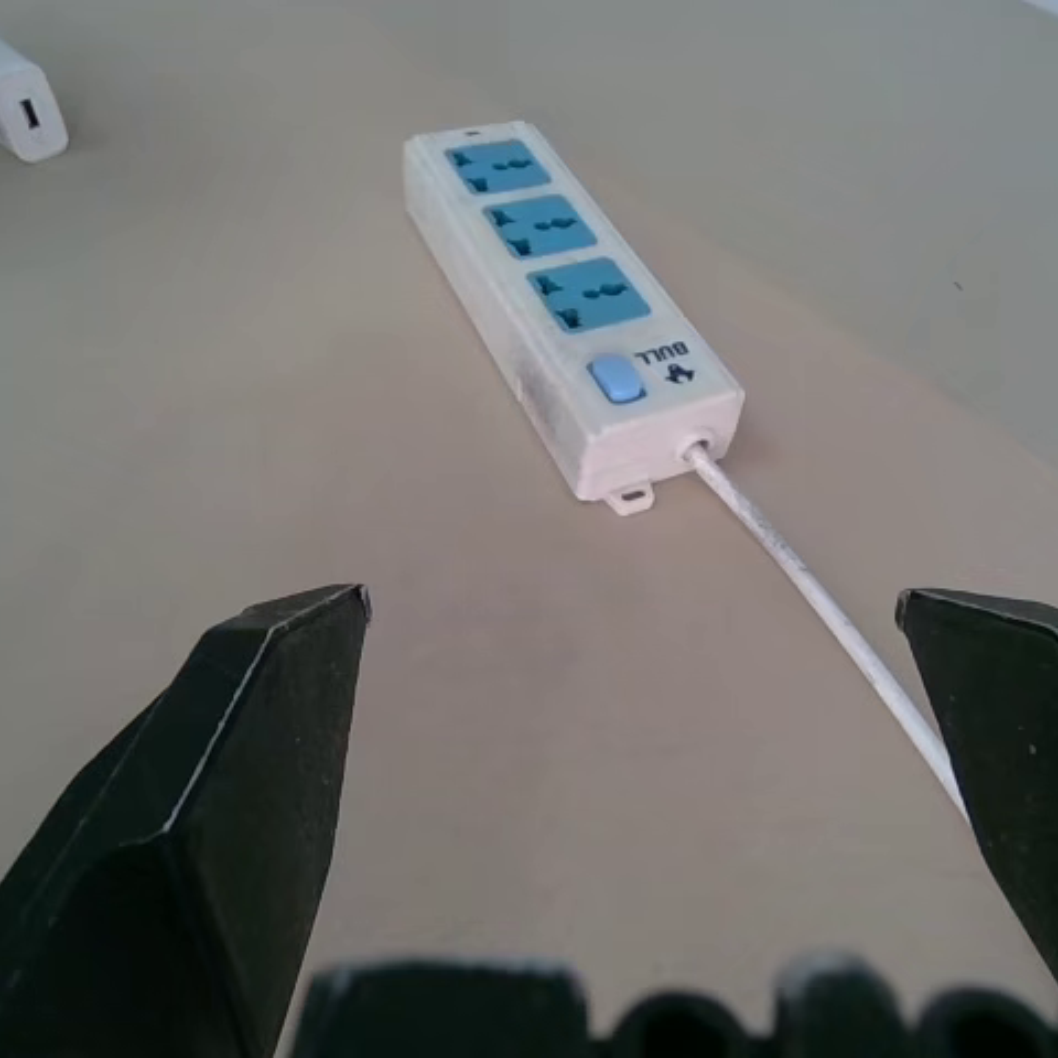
Can I get the width of the power strip at (618,384)? Reply in plain English.
=> The power strip at (618,384): about 59 millimeters.
hey which is further back, the small white boxy plastic charger at (1,93) or the power strip at (618,384)
Reply in plain English.
=> The farther one is the small white boxy plastic charger.
Next, the distance between the power strip at (618,384) and the small white boxy plastic charger at (1,93). Reply in plain English.
=> Just about 275 millimeters.
